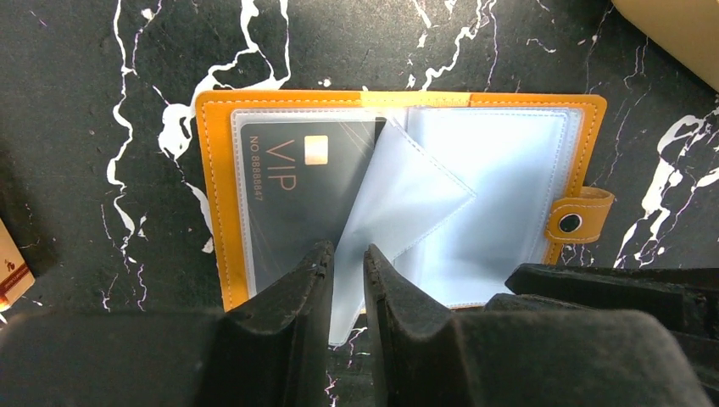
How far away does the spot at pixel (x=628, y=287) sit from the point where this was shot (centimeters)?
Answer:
11.7
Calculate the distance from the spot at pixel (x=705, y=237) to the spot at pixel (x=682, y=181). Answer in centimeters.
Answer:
4.6
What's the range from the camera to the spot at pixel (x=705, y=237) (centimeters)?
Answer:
19.6
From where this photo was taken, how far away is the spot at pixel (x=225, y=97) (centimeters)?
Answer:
12.5
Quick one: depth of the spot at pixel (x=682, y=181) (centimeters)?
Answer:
17.7
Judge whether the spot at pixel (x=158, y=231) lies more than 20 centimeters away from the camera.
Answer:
no
